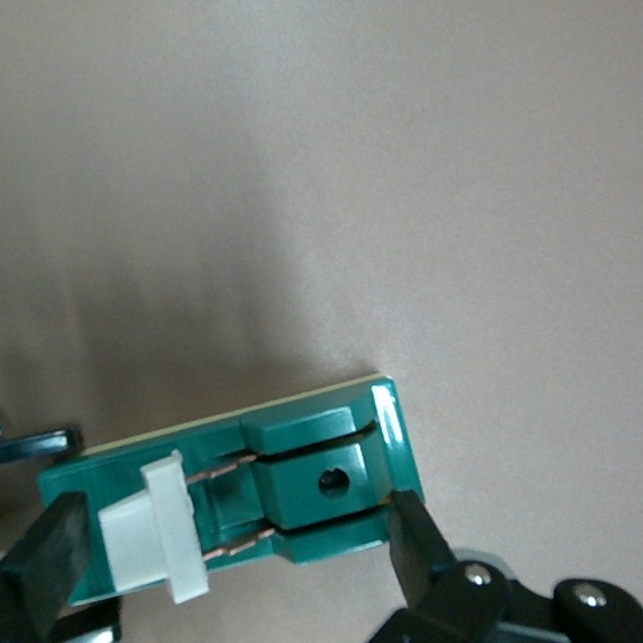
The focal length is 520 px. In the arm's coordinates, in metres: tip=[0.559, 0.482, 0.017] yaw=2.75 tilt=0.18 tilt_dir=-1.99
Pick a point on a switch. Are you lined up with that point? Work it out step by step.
Switch: pixel (308, 472)
Where the gripper would land: (237, 512)
Error right in the image ≈ 0.022 m
Error up in the image ≈ 0.015 m
Image right, in the arm's axes = (cos(yaw), sin(yaw)) = (cos(2.75), sin(2.75)) = (-0.924, 0.382)
Image up, in the arm's axes = (-sin(yaw), cos(yaw)) = (-0.382, -0.924)
Move = error right × image right + error up × image up = 0.022 × (-0.924, 0.382) + 0.015 × (-0.382, -0.924) = (-0.026, -0.005) m
New position = tip + move = (0.559, 0.482) + (-0.026, -0.005) = (0.533, 0.477) m
Length of the move = √((-0.026)² + (-0.005)²) = 0.026 m
Lined up (within 0.02 m)? 0.026 ≥ 0.02, so no
